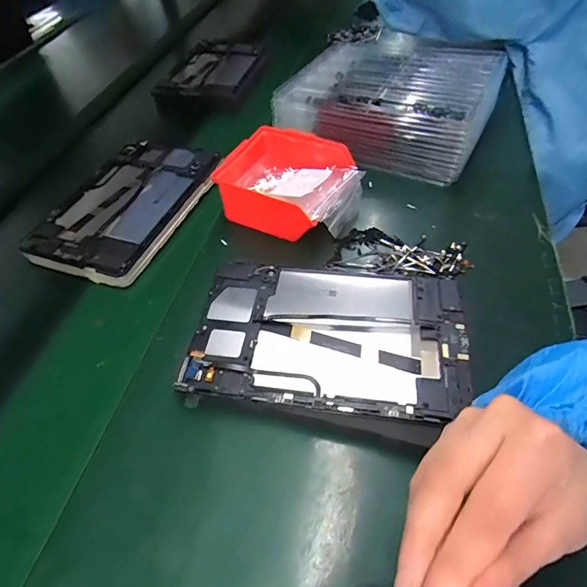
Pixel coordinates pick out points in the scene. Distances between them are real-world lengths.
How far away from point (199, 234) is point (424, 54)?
42.6 cm

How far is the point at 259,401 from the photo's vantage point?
0.331m

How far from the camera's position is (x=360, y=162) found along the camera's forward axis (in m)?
0.560

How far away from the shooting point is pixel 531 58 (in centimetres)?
65.9

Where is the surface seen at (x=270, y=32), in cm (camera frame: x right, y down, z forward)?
(-5.5, -61.6, 96.0)

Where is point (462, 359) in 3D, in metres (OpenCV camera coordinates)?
(0.142, 0.056, 0.344)

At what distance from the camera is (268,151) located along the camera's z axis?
53.2 centimetres

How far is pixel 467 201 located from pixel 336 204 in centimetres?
18.1

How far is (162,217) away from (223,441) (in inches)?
11.14

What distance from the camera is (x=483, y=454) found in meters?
0.172

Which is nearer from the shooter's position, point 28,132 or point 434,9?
point 434,9

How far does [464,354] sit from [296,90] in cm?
43.6

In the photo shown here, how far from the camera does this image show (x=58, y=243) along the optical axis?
46.8 centimetres

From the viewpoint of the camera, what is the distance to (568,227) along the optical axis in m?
0.890

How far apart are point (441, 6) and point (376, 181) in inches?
13.23

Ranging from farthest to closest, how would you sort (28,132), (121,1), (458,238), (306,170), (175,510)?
(121,1), (28,132), (306,170), (458,238), (175,510)

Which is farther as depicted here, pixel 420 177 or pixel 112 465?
pixel 420 177

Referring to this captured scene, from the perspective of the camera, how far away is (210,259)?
0.472 metres

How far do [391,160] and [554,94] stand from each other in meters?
0.380

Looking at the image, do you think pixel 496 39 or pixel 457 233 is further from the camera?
pixel 496 39

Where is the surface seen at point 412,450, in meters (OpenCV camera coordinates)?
(0.091, 0.119, 0.309)

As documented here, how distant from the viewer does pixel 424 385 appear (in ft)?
1.088

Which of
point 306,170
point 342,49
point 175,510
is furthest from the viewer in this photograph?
point 342,49
